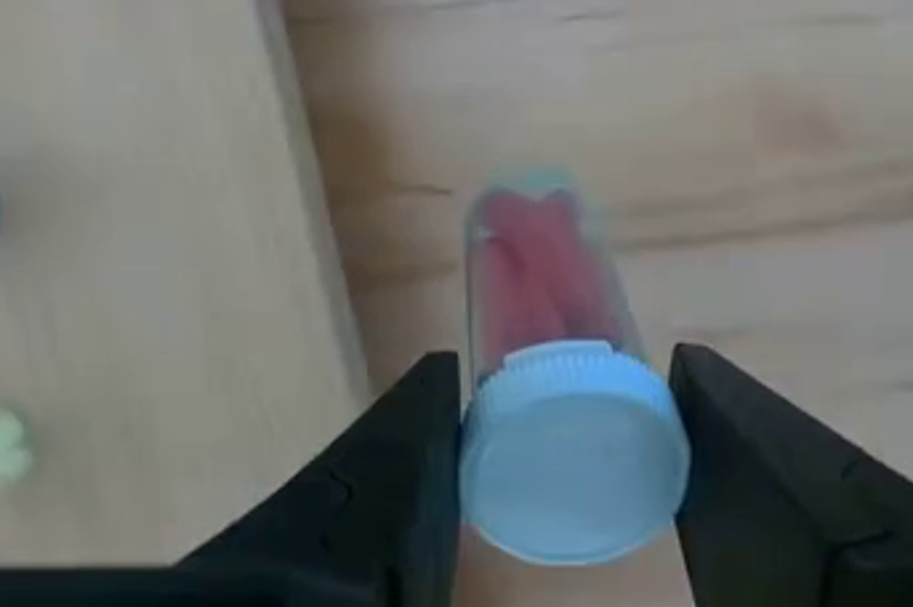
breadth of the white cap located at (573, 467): 1 inch
